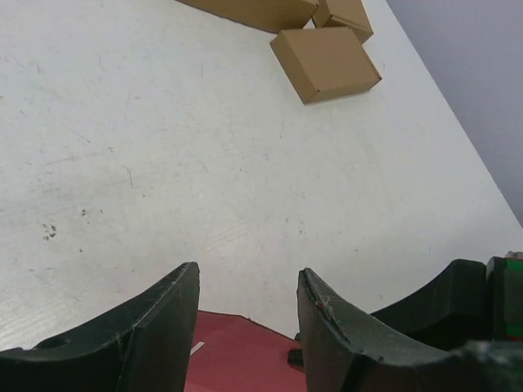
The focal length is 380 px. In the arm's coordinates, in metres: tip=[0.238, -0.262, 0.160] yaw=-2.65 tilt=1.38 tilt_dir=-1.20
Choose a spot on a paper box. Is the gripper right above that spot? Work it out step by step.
Paper box: at (273, 14)
Spot straight below the gripper: (147, 334)
Offset right in the picture ≈ 0.082 m
Offset up in the picture ≈ 0.358 m
Picture right, in the arm's axes = (cos(yaw), sin(yaw)) = (cos(-2.65), sin(-2.65)) = (-0.882, -0.472)
Picture up, in the arm's axes = (-sin(yaw), cos(yaw)) = (0.472, -0.882)
Move = offset right × picture right + offset up × picture up = 0.082 × (-0.882, -0.472) + 0.358 × (0.472, -0.882) = (0.097, -0.354) m
Target = tip + move = (0.238, -0.262) + (0.097, -0.354) = (0.335, -0.616) m
Length of the move = √(0.097² + (-0.354)²) = 0.367 m
Lined up (within 0.02 m)? 0.367 ≥ 0.02, so no
